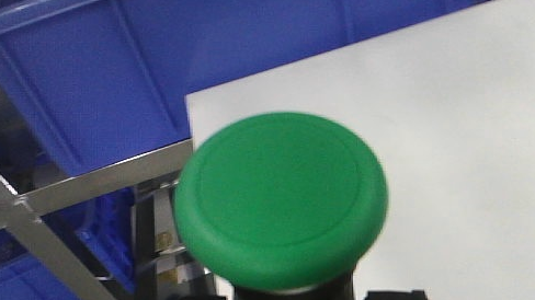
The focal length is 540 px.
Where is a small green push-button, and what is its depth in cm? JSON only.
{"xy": [281, 195], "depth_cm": 9.2}
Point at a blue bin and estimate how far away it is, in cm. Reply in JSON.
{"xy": [98, 44], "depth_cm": 46.4}
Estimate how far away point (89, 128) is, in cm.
51.4
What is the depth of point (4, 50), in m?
0.449
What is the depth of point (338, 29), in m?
0.513
